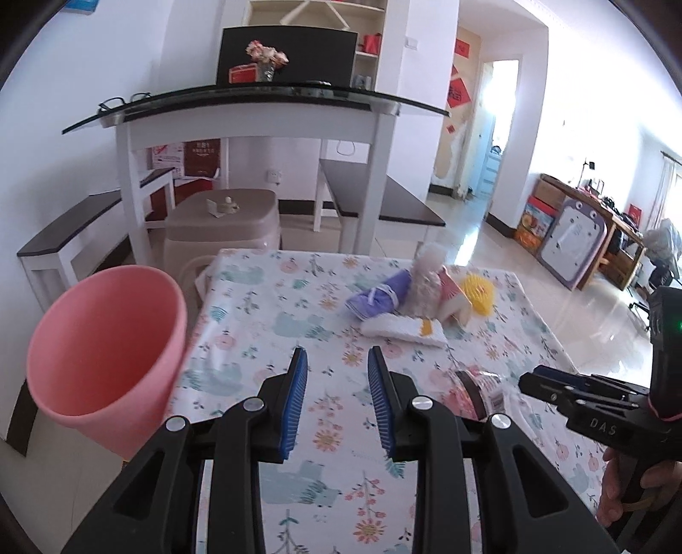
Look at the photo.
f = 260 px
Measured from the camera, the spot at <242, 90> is 318 mm away.
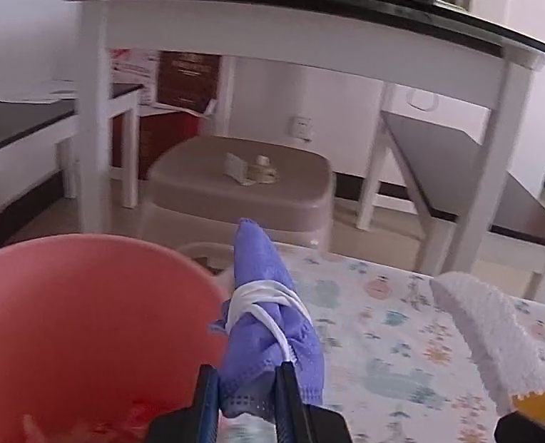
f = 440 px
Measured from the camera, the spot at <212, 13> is 538 mm away.
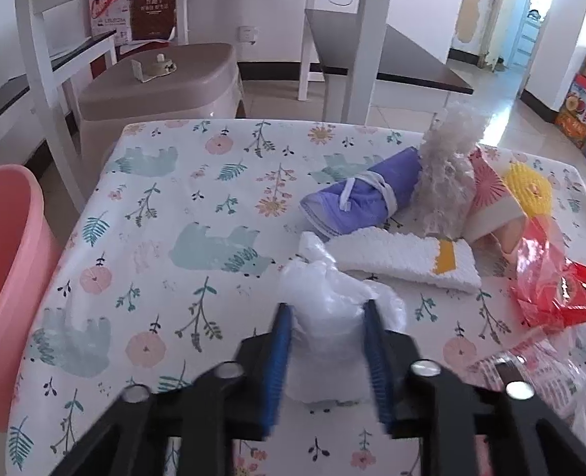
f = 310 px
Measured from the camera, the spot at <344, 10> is 1200 mm away.
